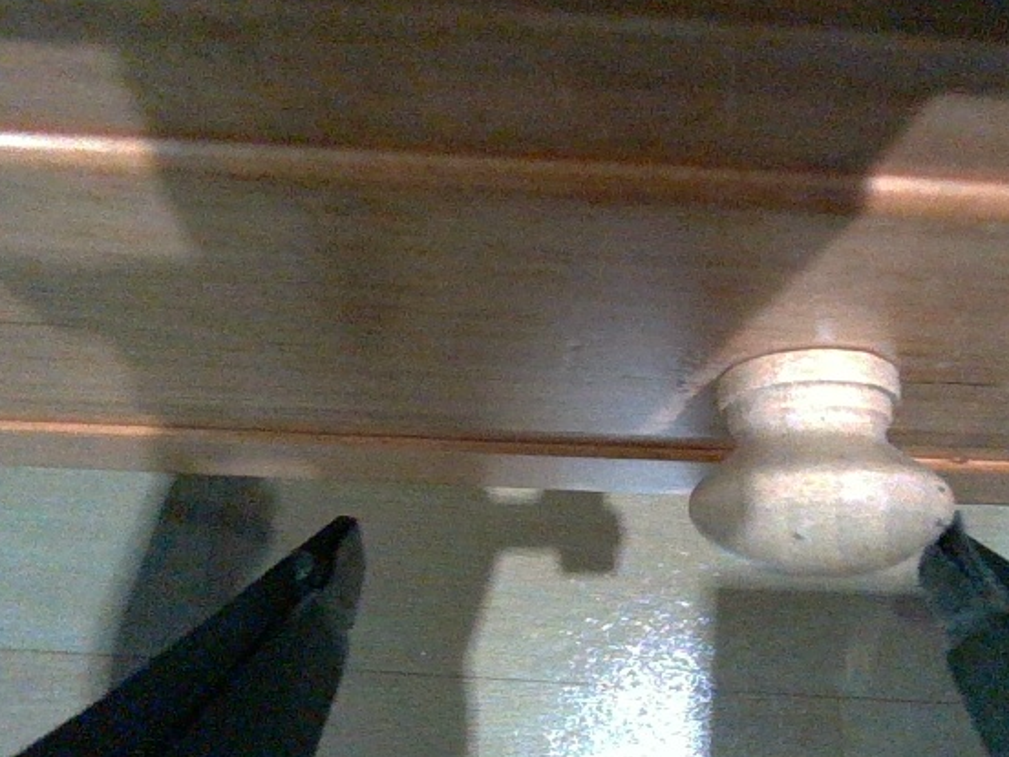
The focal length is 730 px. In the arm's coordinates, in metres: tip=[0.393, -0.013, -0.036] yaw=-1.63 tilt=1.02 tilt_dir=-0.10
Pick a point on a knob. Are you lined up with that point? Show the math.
Knob: at (821, 465)
Going straight down, the gripper lands at: (529, 731)
Error right in the picture ~ 0.017 m
Error up in the picture ~ 0.003 m
Picture right, in the arm's axes = (cos(yaw), sin(yaw)) = (cos(-1.63), sin(-1.63)) = (-0.059, -0.998)
Picture up, in the arm's axes = (-sin(yaw), cos(yaw)) = (0.998, -0.059)
Move = error right * picture right + error up * picture up = 0.017 * (-0.059, -0.998) + 0.003 * (0.998, -0.059) = (0.002, -0.017) m
Goal = tip + move = (0.393, -0.013) + (0.002, -0.017) = (0.395, -0.030) m
Distance to move = sqrt(0.002**2 + (-0.017)**2) = 0.017 m
Lined up (within 0.02 m)? 0.017 < 0.02, so yes
